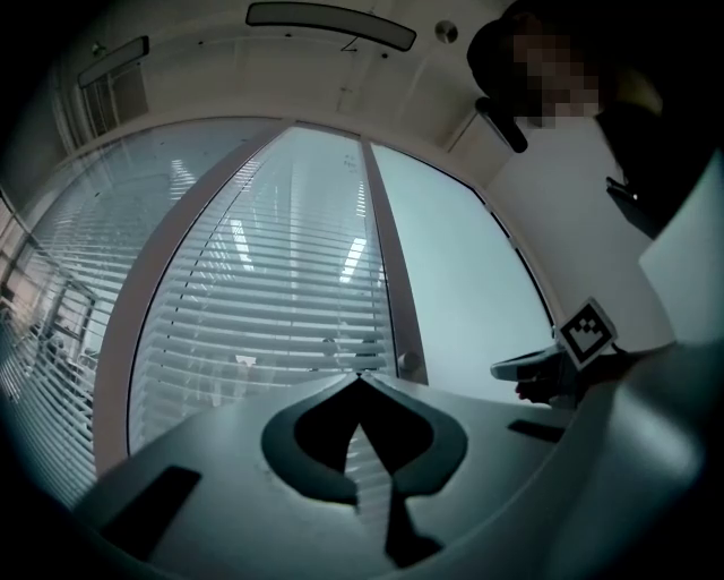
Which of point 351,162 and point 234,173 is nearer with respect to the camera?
point 234,173

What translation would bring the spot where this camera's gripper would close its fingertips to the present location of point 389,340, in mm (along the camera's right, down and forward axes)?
(36, 27, 152)

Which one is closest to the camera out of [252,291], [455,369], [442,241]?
[252,291]

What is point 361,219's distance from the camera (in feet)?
1.298

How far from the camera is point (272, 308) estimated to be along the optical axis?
0.233 metres

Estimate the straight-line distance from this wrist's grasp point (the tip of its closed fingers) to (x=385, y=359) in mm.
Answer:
149

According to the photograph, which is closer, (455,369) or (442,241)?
(455,369)

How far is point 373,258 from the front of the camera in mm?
341

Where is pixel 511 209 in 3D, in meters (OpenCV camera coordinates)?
(1.194, -0.645, 1.019)

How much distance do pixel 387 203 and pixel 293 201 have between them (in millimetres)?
258

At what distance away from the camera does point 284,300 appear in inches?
9.64

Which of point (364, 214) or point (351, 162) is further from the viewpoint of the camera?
point (351, 162)

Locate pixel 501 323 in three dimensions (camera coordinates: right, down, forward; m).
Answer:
(0.421, 0.101, 0.424)

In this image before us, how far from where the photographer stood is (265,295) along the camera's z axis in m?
0.239

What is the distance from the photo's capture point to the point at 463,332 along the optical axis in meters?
0.351

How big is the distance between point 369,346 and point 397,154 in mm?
1113

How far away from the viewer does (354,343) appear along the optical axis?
247 mm

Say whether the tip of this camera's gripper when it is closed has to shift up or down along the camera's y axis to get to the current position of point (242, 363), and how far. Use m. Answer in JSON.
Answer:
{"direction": "down", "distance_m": 0.042}

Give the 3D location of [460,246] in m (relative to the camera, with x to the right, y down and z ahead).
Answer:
(0.345, -0.152, 0.535)

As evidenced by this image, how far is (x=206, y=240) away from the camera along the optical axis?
0.241m

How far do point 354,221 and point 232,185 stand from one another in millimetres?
323

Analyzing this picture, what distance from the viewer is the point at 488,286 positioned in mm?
484

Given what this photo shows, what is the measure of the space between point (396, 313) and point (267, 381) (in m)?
0.219

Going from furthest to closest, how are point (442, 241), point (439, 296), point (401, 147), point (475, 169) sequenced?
point (475, 169) > point (401, 147) > point (442, 241) > point (439, 296)

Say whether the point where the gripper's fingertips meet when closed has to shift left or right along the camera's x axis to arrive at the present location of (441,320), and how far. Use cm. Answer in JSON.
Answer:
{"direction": "right", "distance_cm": 16.6}

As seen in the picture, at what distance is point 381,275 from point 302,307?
0.515 feet

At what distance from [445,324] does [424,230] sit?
0.301m
